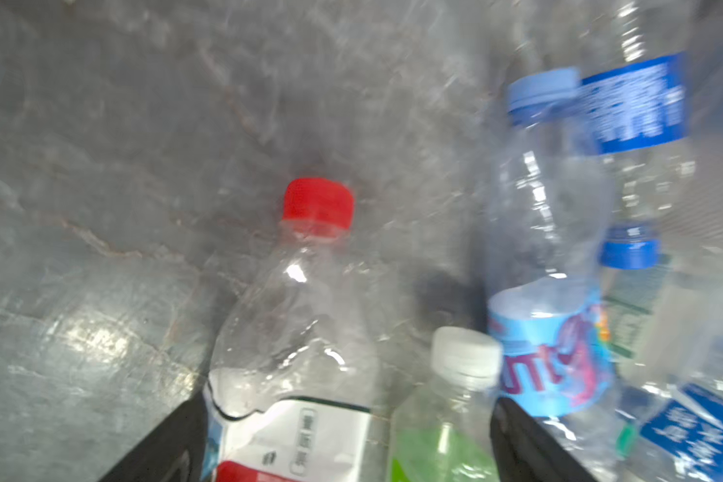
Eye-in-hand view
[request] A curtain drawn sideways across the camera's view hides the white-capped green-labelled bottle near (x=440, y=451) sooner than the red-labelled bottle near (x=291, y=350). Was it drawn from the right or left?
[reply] right
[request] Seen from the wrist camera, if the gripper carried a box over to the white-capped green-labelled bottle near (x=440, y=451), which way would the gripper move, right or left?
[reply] right
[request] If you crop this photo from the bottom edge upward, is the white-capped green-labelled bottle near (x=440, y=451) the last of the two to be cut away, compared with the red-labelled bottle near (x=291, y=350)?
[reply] no
